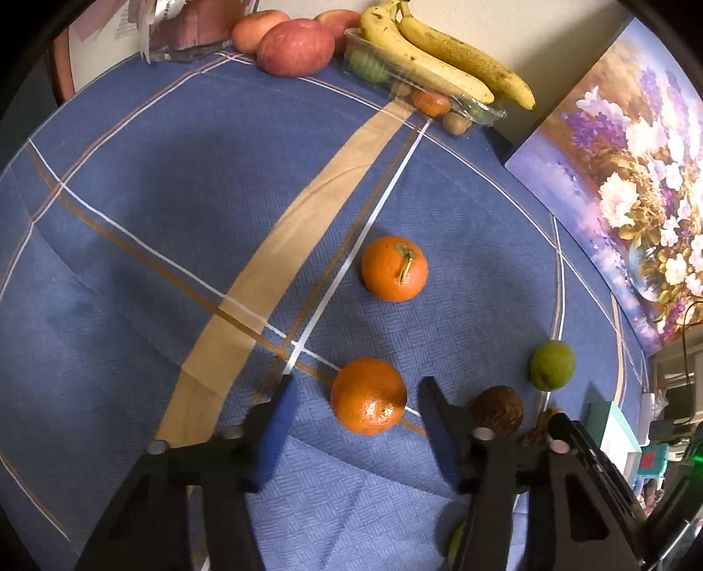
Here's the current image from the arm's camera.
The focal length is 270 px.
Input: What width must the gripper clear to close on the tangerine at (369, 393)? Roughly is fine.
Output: Probably around 3 cm.
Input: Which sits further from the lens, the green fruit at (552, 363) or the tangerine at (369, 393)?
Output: The green fruit is deeper.
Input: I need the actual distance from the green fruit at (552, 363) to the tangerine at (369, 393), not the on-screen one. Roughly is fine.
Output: 14 cm
